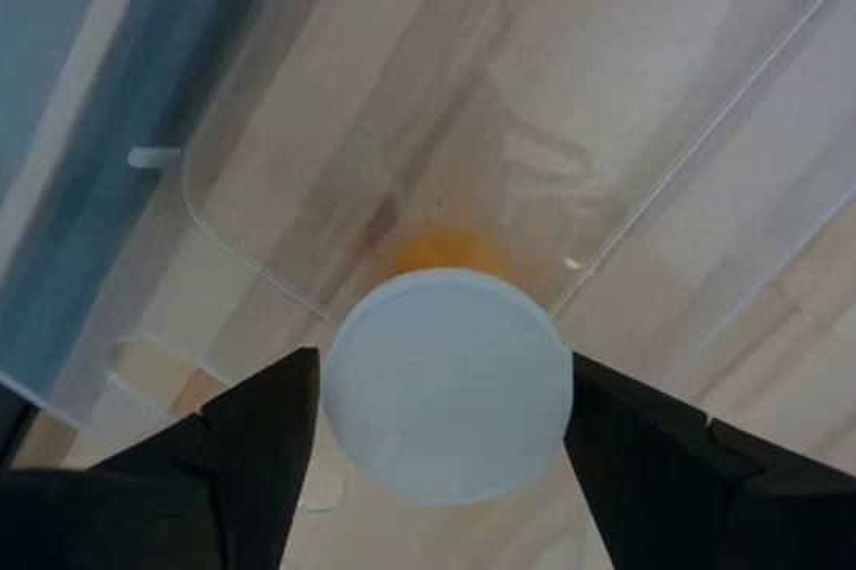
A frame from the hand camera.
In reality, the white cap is 4.1 cm wide.
